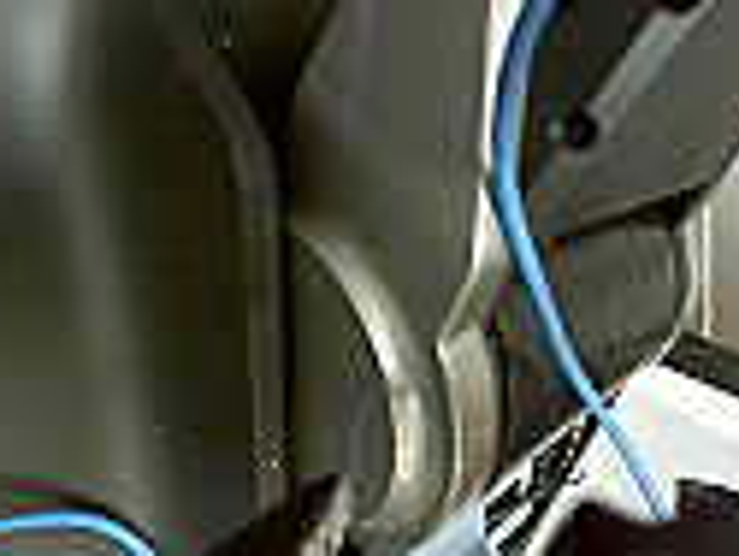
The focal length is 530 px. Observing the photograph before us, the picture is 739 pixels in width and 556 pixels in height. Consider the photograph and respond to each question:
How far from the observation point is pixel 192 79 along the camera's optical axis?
137mm

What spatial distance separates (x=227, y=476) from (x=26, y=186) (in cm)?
10.2

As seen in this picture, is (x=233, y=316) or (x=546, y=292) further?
(x=233, y=316)

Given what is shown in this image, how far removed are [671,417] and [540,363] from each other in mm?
741

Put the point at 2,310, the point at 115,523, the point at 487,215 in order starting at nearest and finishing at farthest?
the point at 487,215 → the point at 2,310 → the point at 115,523

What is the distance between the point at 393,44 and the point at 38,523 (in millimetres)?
162

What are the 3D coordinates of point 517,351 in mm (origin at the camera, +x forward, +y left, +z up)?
(140, -40, -20)

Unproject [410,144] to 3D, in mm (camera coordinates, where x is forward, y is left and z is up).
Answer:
(122, -10, 30)

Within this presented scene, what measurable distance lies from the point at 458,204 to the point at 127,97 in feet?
0.302

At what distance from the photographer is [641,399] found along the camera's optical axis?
0.776m

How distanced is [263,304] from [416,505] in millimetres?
70

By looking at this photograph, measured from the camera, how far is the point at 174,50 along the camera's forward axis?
13.9 cm

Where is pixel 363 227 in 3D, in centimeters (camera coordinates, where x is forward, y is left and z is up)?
(13.5, 0.1, 1.3)

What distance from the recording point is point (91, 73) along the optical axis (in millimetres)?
143

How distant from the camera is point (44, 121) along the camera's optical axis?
0.142m

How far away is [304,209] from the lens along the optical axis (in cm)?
14.9

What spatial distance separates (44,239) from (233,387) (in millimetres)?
64

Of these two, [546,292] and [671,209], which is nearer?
[546,292]

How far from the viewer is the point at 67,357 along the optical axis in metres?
0.157

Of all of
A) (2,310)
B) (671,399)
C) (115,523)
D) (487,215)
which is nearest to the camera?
(487,215)

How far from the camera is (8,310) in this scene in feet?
0.479

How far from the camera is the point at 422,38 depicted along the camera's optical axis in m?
0.118

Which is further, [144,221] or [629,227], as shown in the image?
[629,227]
